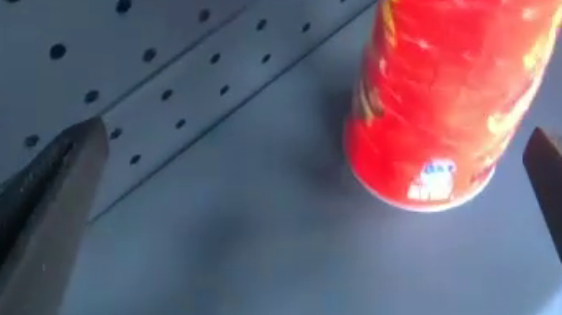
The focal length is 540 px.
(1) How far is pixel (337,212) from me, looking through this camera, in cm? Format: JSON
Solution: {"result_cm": 22.9}
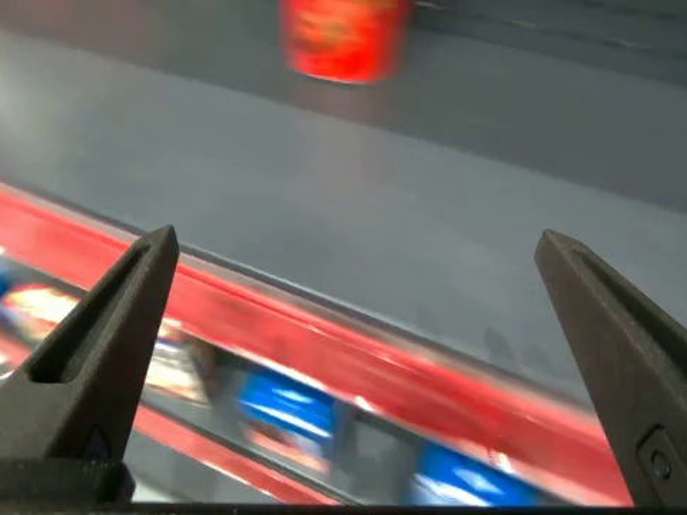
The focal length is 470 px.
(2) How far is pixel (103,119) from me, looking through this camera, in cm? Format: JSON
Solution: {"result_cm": 33.6}
